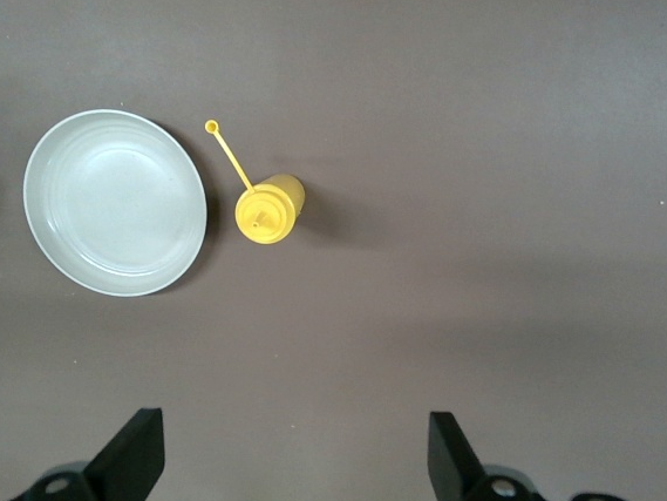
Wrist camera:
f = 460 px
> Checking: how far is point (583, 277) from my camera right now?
499 mm
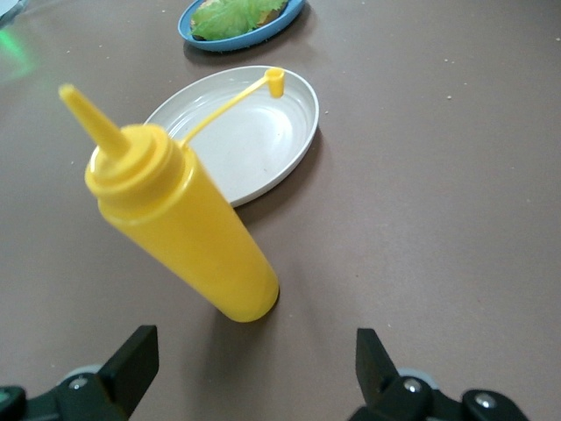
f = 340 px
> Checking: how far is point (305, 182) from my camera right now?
300 mm
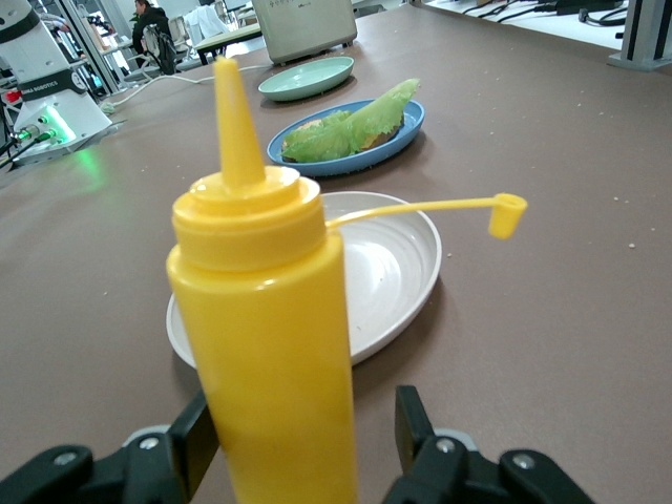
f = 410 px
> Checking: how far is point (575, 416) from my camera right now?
184 mm
